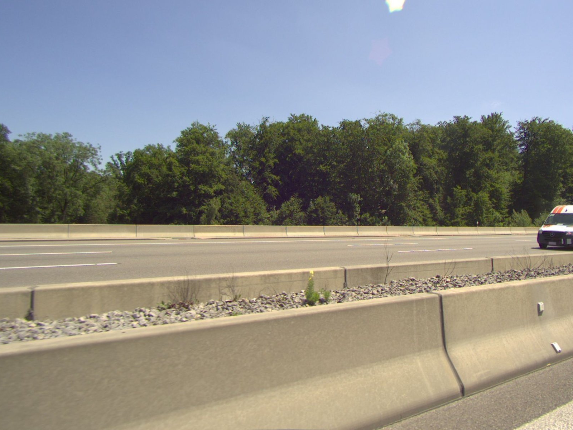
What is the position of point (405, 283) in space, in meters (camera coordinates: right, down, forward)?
(1.66, 0.91, 4.86)

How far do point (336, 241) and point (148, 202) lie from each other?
166 feet

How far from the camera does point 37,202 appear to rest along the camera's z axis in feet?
219

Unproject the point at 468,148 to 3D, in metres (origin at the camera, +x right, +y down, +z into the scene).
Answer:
(41.26, -14.46, 79.51)

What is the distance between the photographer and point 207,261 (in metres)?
11.1

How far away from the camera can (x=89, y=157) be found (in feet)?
254

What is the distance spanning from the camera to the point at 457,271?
6.00 metres

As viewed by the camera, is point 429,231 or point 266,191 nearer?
point 429,231

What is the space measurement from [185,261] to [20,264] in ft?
14.1

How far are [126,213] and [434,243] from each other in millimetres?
53705

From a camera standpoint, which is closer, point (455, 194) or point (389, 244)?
point (389, 244)

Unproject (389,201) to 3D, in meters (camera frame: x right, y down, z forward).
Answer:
(19.94, -2.53, 67.98)

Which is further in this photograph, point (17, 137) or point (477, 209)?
point (477, 209)

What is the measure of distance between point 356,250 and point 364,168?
2154 inches

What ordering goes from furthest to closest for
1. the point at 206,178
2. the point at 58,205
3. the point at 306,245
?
the point at 58,205
the point at 206,178
the point at 306,245

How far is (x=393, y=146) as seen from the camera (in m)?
68.6

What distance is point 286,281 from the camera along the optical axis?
4419mm

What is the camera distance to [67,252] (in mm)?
12464

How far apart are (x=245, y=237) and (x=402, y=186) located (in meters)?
53.1

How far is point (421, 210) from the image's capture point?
6803cm

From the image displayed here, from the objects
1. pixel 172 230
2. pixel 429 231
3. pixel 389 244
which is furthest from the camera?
pixel 429 231

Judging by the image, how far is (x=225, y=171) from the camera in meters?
62.4

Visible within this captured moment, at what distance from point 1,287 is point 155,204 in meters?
55.7
